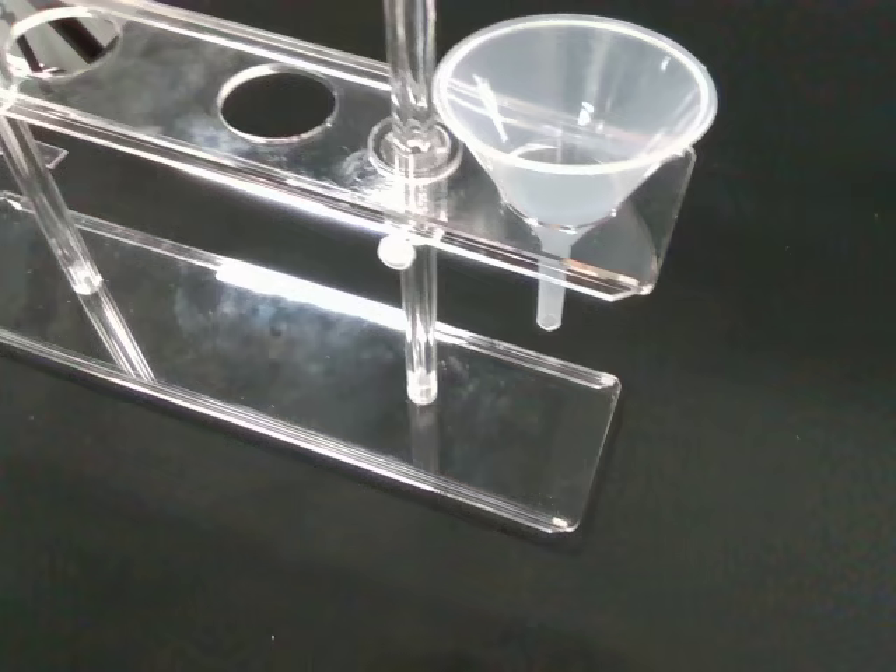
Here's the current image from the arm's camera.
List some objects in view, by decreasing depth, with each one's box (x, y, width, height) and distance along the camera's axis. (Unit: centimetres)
- clear acrylic funnel rack: [0, 0, 694, 532]; 45.0 cm
- clear plastic funnel: [433, 15, 284, 243]; 30.3 cm

